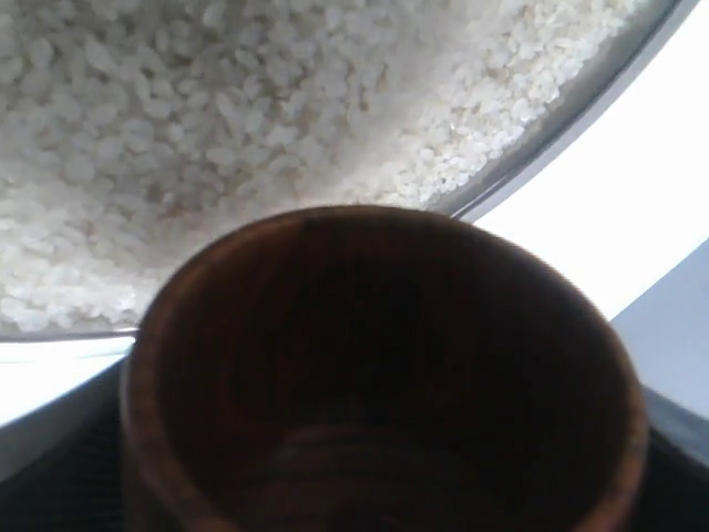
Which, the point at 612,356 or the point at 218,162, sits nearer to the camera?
the point at 612,356

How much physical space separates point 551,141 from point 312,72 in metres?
0.082

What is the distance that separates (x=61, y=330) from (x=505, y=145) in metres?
0.125

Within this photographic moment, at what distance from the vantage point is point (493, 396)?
0.369ft

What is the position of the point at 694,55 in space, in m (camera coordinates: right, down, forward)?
(0.133, -0.074, 0.215)

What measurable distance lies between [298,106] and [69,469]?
0.241 ft

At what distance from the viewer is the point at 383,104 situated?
0.407 feet

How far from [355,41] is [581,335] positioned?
68 mm

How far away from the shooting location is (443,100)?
0.446ft

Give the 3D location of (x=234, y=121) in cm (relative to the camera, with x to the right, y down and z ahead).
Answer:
(-2.3, -2.4, 10.5)

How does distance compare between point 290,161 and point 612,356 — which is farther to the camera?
point 290,161

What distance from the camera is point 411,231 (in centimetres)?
10.7

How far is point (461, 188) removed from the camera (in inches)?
6.38

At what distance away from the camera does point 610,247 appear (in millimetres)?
328

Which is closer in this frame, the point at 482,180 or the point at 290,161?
the point at 290,161

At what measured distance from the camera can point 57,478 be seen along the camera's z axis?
69 mm

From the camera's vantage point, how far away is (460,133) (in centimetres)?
14.7
